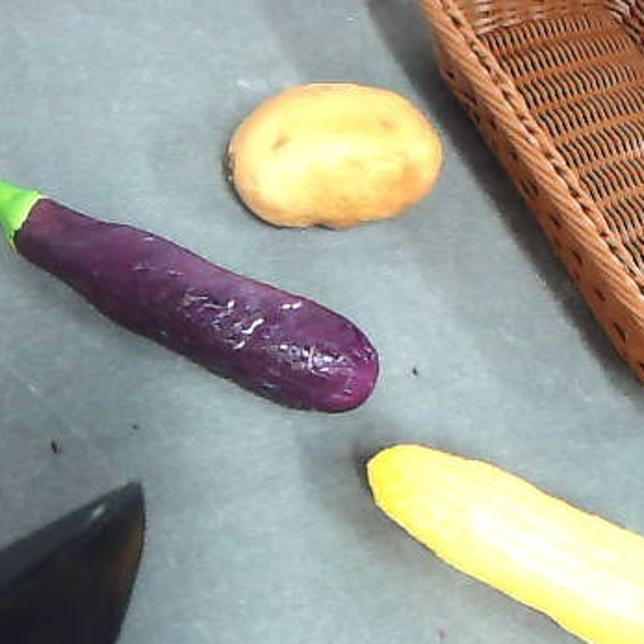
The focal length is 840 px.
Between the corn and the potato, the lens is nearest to the corn.
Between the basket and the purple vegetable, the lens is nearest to the purple vegetable.
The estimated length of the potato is 0.10 meters.
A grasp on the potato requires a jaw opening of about 0.06 meters.
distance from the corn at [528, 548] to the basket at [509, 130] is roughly 0.19 meters
